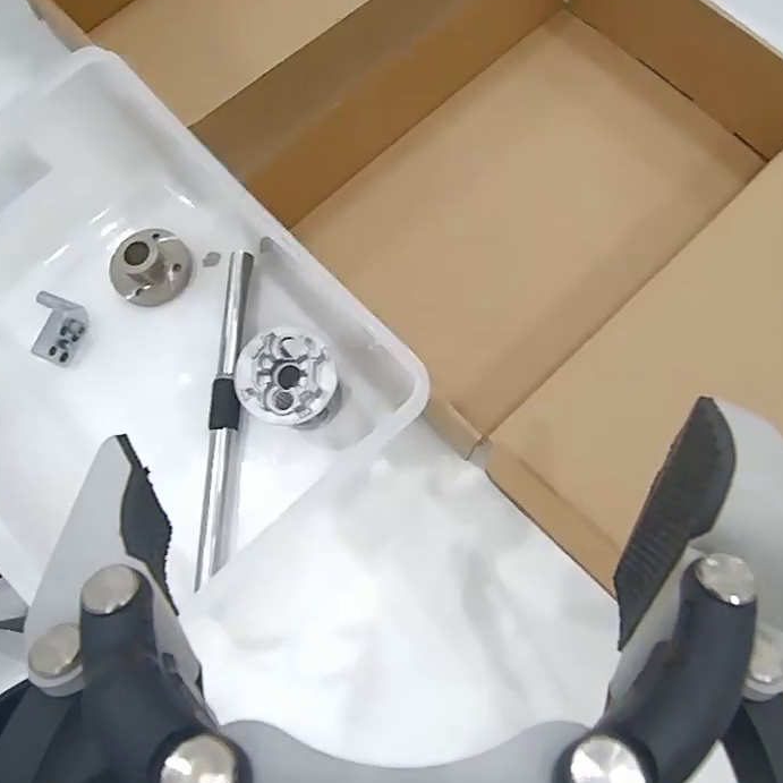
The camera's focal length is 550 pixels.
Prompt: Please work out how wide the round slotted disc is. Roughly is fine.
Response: 66 mm

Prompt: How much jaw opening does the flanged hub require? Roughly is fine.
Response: 55 mm

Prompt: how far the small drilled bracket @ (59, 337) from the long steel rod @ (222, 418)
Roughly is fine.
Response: 126 mm

